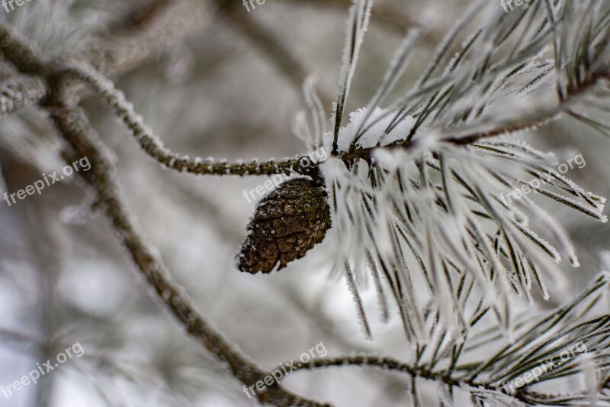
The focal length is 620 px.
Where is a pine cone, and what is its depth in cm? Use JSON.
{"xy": [285, 226], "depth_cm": 21.0}
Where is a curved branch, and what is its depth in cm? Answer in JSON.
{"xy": [170, 155], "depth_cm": 22.2}
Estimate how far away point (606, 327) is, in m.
0.22
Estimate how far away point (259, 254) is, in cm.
21.4
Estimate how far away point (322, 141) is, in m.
0.22
